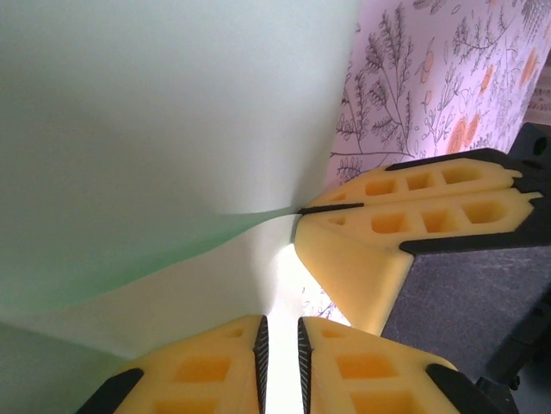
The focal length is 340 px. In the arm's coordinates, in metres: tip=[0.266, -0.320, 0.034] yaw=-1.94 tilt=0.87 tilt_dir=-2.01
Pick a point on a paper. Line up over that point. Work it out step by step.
Paper: at (164, 121)
Where the gripper would land: (244, 303)
Error right in the picture ≈ -0.015 m
Error up in the picture ≈ 0.060 m
Picture right, in the arm's axes = (cos(yaw), sin(yaw)) = (cos(-1.94), sin(-1.94)) = (-0.361, -0.933)
Picture up, in the arm's axes = (-sin(yaw), cos(yaw)) = (0.933, -0.361)
Move = error right · picture right + error up · picture up = -0.015 · (-0.361, -0.933) + 0.060 · (0.933, -0.361) = (0.061, -0.008) m
Goal = tip + move = (0.266, -0.320) + (0.061, -0.008) = (0.327, -0.328) m
Length of the move = √(0.061² + (-0.008)²) = 0.062 m
Lined up before moving (within 0.02 m)? 0.062 ≥ 0.02, so no
